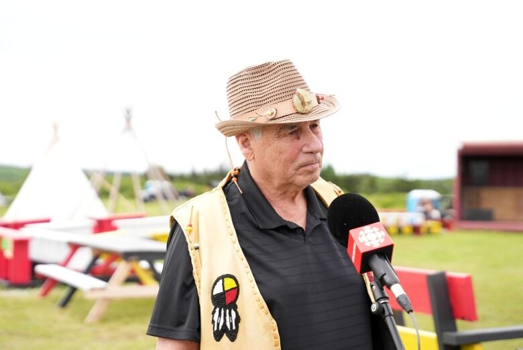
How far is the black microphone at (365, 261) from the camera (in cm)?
172.9
